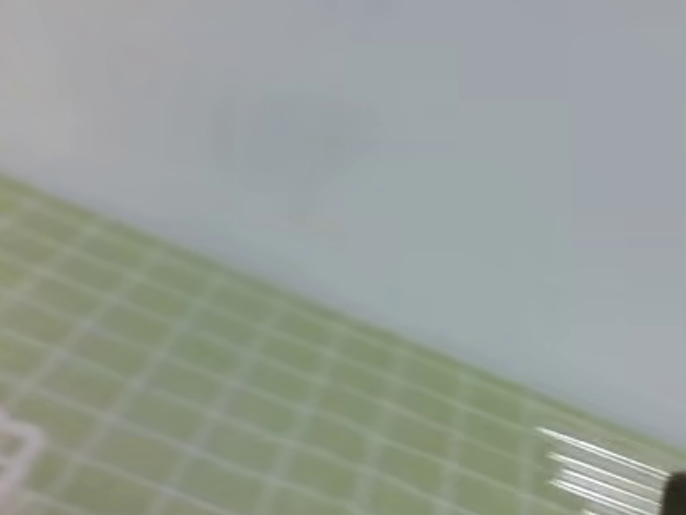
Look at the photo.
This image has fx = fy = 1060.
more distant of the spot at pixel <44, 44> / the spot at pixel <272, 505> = The spot at pixel <44, 44>
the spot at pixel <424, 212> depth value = 73.3cm
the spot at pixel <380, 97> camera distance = 70.8cm
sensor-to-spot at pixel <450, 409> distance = 70.3cm
